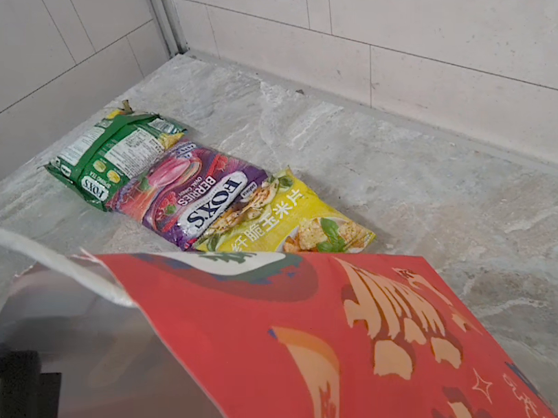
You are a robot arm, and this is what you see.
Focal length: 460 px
Q: If you index the photo as a matrix with rows counted from the top, does the yellow snack packet near (286, 220) sit in an earlier row than the green packet near (121, 146)?
A: No.
Q: Sweeping upward from the bottom border of the picture, would the yellow snack packet near (286, 220) be reached after the green packet near (121, 146)?
A: No.
Q: If you tore the picture into two strips with a vertical tear separating the green packet near (121, 146) from the yellow snack packet near (286, 220), which strip would the yellow snack packet near (286, 220) be on, the left or right strip?
A: Right.
Q: Of the green packet near (121, 146) or the yellow snack packet near (286, 220), which one would someone be wrong to call the one on the right in this photo?
A: The green packet.
